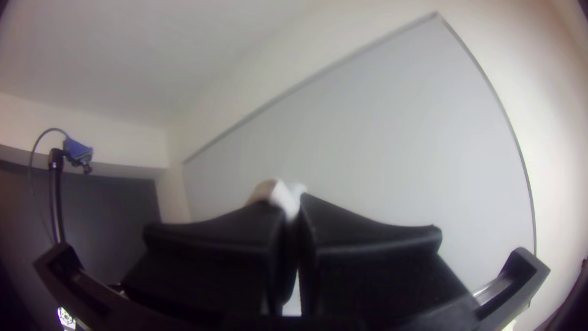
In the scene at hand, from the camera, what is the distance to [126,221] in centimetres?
128.1

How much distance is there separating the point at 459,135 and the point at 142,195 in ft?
7.370

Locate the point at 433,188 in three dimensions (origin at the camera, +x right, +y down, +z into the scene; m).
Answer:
(0.515, 0.177, 0.644)

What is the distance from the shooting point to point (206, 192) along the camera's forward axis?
117.0 cm

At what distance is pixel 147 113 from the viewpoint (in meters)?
1.266

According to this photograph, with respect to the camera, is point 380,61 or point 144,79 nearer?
point 380,61

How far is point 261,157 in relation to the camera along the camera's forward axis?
1001mm

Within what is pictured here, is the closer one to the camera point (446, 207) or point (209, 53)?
point (446, 207)

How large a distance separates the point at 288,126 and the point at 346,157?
30.1 centimetres

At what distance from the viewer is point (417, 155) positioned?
690 mm

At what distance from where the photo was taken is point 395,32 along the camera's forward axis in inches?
30.11

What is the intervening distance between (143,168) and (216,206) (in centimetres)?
83.2

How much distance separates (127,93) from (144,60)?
0.330 m

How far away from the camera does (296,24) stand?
1.004 meters

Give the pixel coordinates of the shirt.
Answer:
(282, 195)

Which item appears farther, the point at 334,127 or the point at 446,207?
the point at 334,127

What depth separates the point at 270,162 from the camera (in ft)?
3.205

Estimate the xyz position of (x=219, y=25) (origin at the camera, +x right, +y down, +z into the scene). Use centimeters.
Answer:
(-36.8, -56.5, 87.4)
